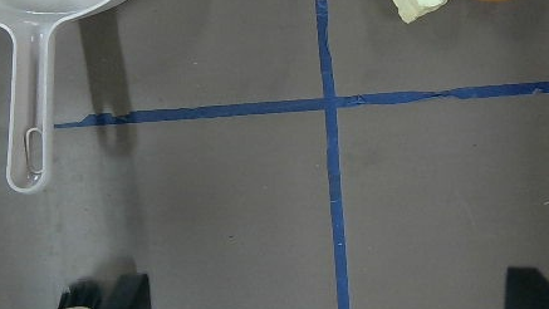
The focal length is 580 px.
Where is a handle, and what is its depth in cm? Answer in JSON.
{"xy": [33, 39], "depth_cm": 45.4}
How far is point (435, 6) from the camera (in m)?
0.468
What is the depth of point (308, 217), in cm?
50.2
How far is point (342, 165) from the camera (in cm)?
50.2
